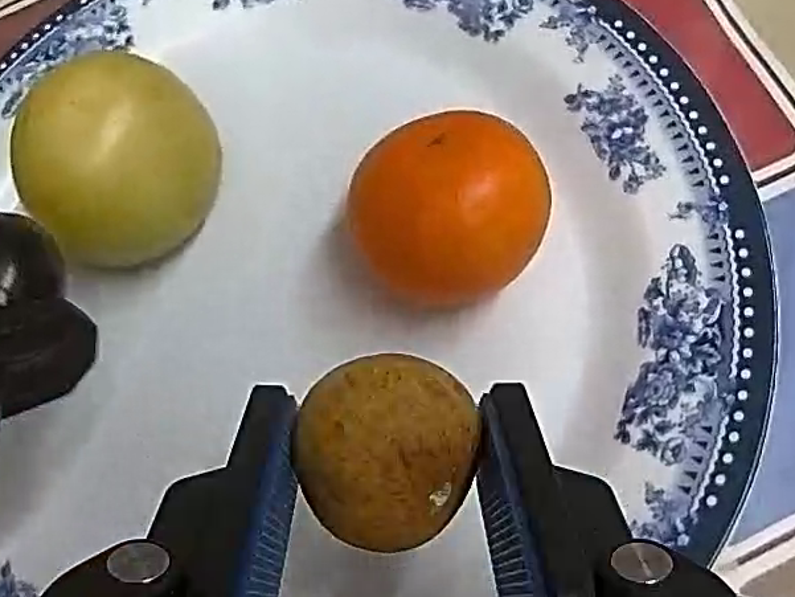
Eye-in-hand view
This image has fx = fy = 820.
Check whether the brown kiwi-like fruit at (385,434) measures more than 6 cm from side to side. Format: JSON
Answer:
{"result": false}
